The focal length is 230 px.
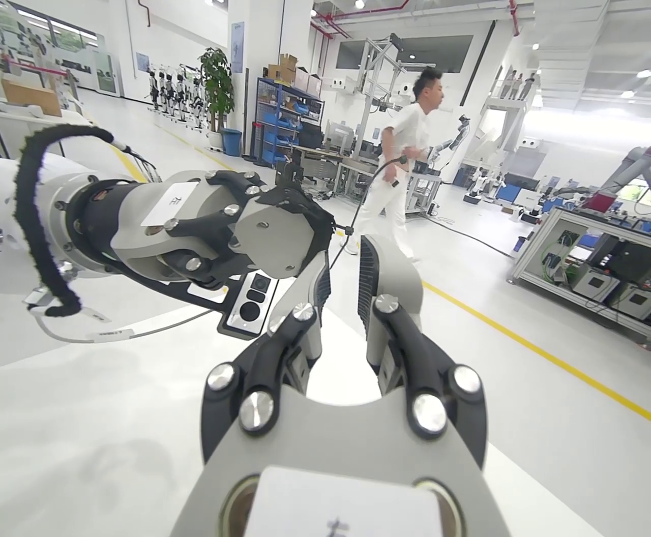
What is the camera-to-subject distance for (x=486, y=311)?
1.96m

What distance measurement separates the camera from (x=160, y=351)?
1.209ft

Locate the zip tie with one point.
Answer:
(357, 205)

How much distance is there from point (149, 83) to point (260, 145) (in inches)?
126.15

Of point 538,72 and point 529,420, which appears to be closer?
point 529,420

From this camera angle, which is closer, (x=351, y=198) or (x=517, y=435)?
(x=517, y=435)

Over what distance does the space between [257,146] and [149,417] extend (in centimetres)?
531.4

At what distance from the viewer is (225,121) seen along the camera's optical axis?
4.82 meters

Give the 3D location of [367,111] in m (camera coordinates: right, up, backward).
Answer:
(0.397, 2.473, -3.998)

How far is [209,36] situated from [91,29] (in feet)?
6.95

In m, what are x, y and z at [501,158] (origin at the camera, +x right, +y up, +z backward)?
(3.870, 2.281, -5.590)

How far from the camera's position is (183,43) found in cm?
515.0

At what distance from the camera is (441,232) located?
150.04 inches

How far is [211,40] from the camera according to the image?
533.4 cm

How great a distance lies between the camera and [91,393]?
0.30m

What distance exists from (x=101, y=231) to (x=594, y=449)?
6.320ft

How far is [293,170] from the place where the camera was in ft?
12.17

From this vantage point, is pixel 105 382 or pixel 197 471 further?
pixel 105 382
